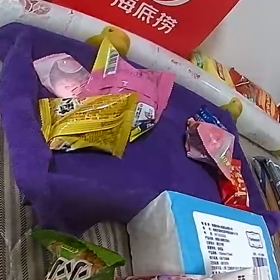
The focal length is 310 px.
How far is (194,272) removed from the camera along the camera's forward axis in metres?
0.198

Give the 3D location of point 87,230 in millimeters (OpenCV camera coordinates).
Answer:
(-40, 71, 234)

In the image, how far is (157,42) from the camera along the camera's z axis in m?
0.452

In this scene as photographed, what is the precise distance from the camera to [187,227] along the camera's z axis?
0.219 metres

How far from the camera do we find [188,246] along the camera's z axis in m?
0.208

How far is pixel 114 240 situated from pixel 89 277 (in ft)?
0.324

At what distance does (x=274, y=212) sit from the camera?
395 millimetres

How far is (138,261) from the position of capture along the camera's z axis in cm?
23.5

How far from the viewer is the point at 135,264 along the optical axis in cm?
23.6

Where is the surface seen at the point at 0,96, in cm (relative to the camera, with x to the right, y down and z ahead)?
(-10.5, -3.8, 22.6)

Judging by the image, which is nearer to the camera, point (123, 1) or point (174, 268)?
point (174, 268)

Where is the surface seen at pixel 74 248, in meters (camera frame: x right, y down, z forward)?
(-0.035, 0.060, 0.163)

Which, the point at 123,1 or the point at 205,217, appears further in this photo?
the point at 123,1

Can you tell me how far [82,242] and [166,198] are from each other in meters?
0.086

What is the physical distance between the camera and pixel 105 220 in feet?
0.784

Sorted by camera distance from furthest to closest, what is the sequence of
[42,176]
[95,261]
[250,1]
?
[250,1]
[42,176]
[95,261]

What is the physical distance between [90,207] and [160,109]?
0.168m

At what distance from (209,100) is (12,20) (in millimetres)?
308

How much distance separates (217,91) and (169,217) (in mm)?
316

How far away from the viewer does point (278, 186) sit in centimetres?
49.9

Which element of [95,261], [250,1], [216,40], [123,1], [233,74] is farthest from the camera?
[233,74]

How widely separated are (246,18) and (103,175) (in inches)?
20.38
